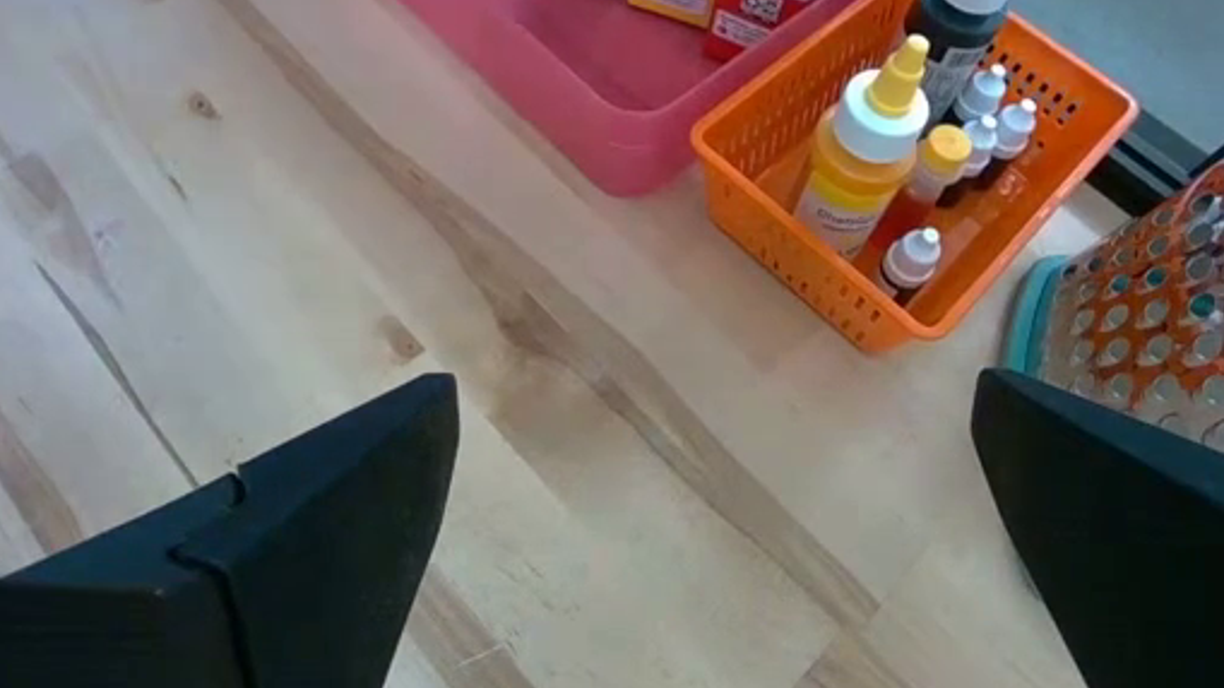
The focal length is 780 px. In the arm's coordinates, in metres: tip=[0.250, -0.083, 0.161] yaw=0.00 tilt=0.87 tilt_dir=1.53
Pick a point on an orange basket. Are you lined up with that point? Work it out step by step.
Orange basket: at (753, 131)
Where the gripper would land if it went straight down: (671, 590)
Gap right in the picture ≈ 0.032 m
Gap up in the picture ≈ 0.166 m
Picture right, in the arm's axes = (cos(yaw), sin(yaw)) = (cos(0.00), sin(0.00)) = (1.000, 0.000)
Picture up, in the arm's axes = (-sin(yaw), cos(yaw)) = (0.000, 1.000)
Move = gap right · picture right + gap up · picture up = 0.032 · (1.000, 0.000) + 0.166 · (0.000, 1.000) = (0.032, 0.166) m
Goal = tip + move = (0.250, -0.083) + (0.032, 0.166) = (0.282, 0.083) m
Distance to move = √(0.032² + 0.166²) = 0.169 m
Lined up (within 0.02 m)? 0.169 ≥ 0.02, so no
